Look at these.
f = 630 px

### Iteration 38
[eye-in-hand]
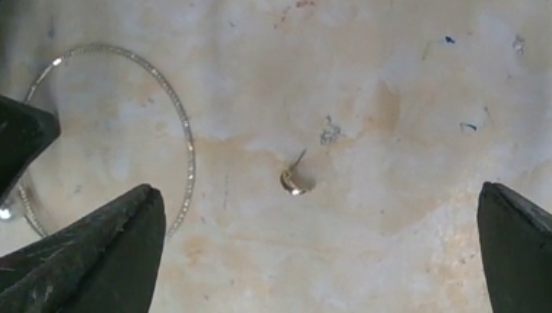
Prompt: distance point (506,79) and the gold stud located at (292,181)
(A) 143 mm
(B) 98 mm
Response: B

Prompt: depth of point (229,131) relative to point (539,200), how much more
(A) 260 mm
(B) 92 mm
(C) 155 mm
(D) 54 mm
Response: D

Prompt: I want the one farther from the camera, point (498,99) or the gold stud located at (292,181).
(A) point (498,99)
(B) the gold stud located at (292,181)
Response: B

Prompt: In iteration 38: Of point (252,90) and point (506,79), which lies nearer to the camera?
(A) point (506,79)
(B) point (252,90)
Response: A


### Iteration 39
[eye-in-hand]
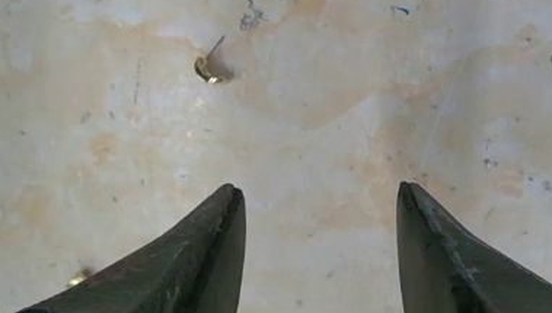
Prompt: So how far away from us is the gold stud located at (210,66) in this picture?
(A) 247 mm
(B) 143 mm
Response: A

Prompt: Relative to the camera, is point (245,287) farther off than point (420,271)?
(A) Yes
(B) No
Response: A

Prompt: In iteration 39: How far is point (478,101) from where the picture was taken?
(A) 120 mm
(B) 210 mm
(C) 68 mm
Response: B

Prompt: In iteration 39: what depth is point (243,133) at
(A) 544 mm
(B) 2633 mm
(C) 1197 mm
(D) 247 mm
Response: D

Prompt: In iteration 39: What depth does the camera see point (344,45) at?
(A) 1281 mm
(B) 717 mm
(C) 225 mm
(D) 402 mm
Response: C

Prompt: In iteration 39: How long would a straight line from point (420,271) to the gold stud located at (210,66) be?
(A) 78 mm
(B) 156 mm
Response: B

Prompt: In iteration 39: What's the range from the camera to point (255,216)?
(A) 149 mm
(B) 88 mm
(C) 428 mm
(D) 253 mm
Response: D

